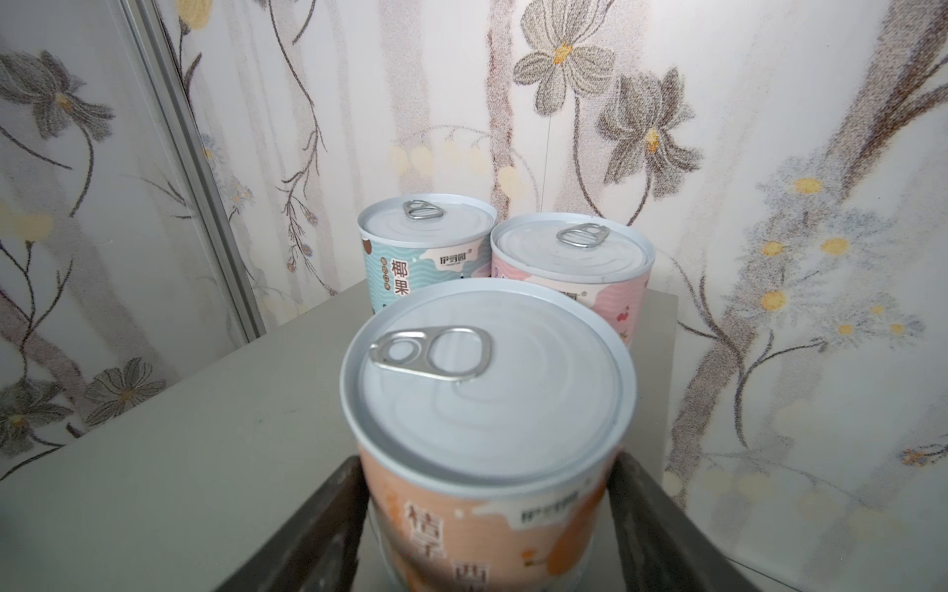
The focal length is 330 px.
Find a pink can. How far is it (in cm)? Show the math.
Position in the image: (584, 255)
Edge pixels: (503, 222), (644, 295)
Size in the image = sqrt((644 - 503)**2 + (295 - 222)**2) = 159 px
Real size ~ 7.6 cm
Depth = focal length * real size / size in the image = 330 * 7.6 / 159 = 15.8 cm
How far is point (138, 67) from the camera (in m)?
0.493
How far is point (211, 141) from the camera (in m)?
0.554
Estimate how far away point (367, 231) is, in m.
0.165
